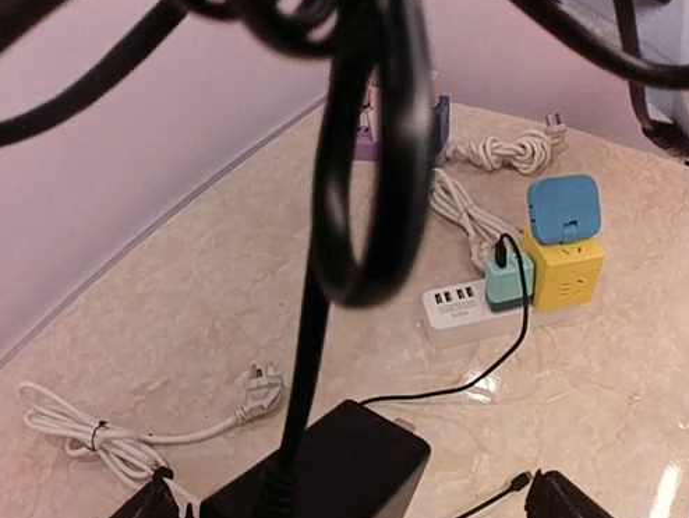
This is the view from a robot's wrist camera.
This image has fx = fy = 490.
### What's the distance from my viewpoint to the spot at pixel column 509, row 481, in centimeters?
34.8 centimeters.

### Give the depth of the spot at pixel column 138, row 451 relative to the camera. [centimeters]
38.2 centimeters.

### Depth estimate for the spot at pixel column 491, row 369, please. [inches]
16.8 inches.

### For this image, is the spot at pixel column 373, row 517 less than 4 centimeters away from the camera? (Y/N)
N.

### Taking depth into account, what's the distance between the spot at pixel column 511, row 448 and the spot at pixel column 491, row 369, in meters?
0.081 meters.

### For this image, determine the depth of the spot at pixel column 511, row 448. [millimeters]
368 millimeters.

